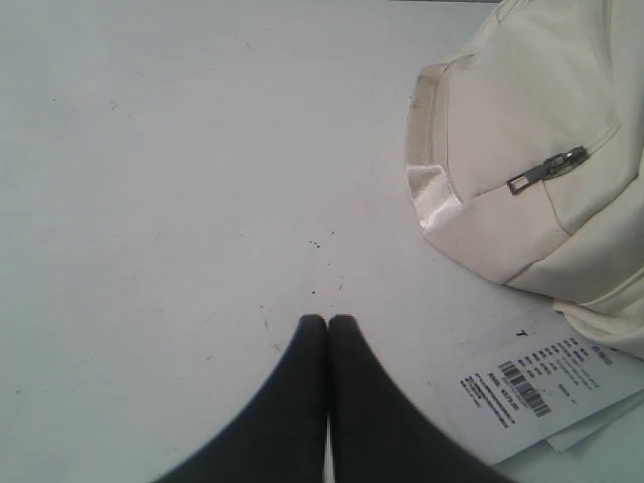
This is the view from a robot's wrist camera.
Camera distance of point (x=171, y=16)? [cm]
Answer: Roughly 47.1 centimetres from the viewpoint.
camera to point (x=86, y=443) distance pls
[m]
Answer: About 0.156 metres.
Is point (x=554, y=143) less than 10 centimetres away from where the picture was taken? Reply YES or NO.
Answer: NO
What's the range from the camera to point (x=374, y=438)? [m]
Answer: That's 0.069 metres.
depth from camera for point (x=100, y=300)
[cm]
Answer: Somewhere near 20.0 centimetres.
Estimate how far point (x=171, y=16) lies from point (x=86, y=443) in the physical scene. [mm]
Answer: Straight line: 414 millimetres.
